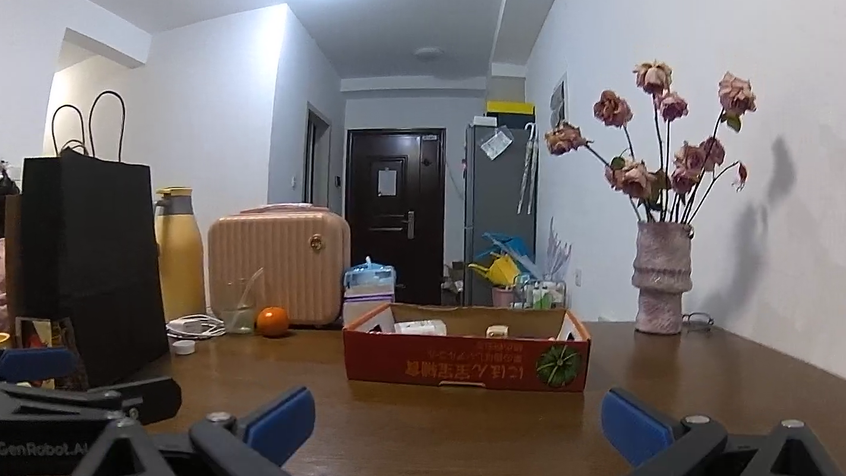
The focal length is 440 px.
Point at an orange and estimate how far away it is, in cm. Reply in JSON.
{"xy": [271, 320], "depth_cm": 77.8}
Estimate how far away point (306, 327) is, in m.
0.875
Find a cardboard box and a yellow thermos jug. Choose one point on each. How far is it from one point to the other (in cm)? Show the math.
Cardboard box: at (545, 355), depth ~ 54.3 cm
Yellow thermos jug: at (176, 226), depth ~ 82.5 cm
Difference in the image plane ~ 76.8 cm
Depth difference = 82.5 - 54.3 = 28.2 cm
Total distance = sqrt(difference in the image plane**2 + depth difference**2) = sqrt(76.8**2 + 28.2**2) = 81.8 cm
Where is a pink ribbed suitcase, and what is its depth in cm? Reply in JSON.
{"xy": [301, 245], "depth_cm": 83.7}
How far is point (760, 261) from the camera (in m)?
0.779
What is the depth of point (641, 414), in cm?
10.8
